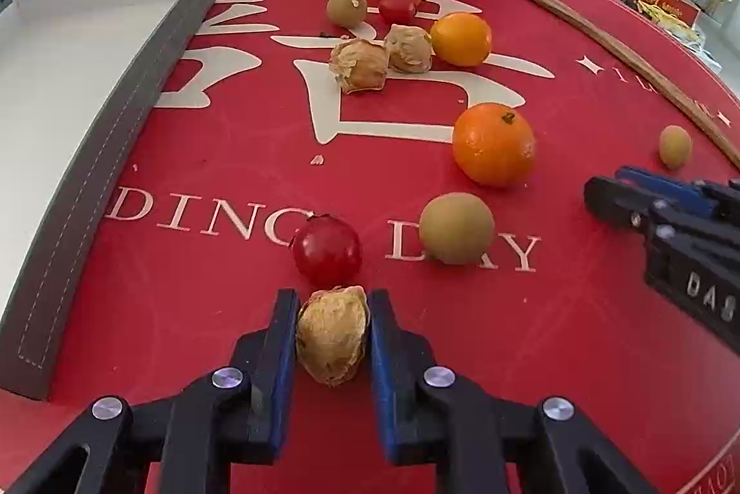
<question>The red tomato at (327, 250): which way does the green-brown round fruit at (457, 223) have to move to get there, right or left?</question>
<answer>left</answer>
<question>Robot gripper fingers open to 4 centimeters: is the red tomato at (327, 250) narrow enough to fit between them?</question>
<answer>Yes.</answer>
